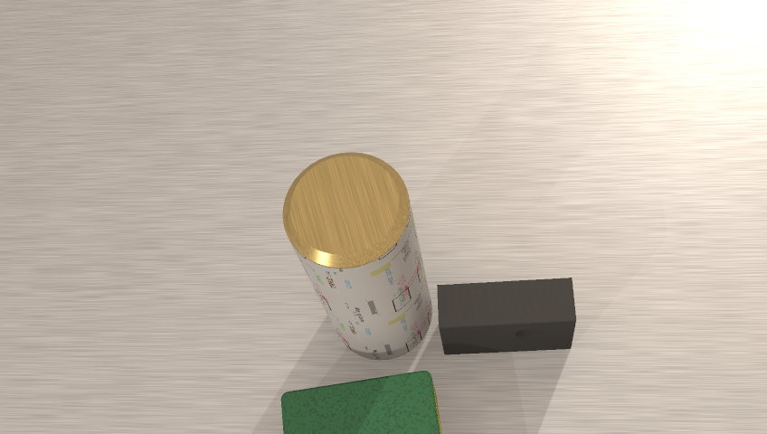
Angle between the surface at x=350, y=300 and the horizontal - 90 degrees
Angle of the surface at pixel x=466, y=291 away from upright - 90 degrees
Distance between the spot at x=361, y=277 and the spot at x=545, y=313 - 4.2 inches
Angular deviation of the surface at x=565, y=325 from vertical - 2 degrees
